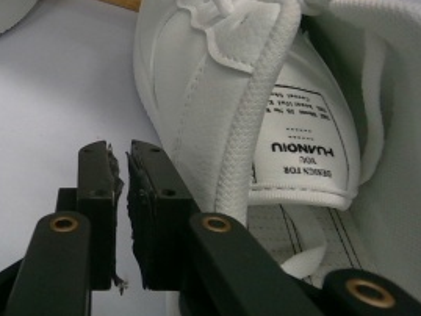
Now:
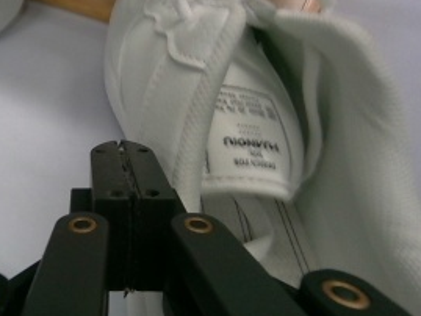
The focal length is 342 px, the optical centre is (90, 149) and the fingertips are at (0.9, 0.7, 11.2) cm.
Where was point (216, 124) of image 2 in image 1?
[264, 129]
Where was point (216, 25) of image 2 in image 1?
[266, 24]
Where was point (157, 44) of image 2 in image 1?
[194, 41]
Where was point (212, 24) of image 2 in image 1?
[260, 22]
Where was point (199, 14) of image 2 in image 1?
[244, 10]
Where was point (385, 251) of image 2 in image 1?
out of view
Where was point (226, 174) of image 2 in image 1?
[275, 184]
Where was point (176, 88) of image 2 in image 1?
[218, 93]
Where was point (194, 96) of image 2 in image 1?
[240, 101]
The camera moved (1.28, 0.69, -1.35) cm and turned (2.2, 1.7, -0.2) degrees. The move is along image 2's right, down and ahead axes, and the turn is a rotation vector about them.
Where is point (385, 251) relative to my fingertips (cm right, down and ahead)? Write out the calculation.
Match in image 1: out of view, so can't triangulate
Depth by eye ≈ 10.5 cm
Right of the camera ≈ 9.2 cm
Down from the camera ≈ 3.2 cm
From the fingertips = (right, down, depth) − fingertips = (9.2, 3.2, 10.5) − (0.9, 0.7, 11.2) = (8.3, 2.5, -0.7) cm
Between the fingers? no
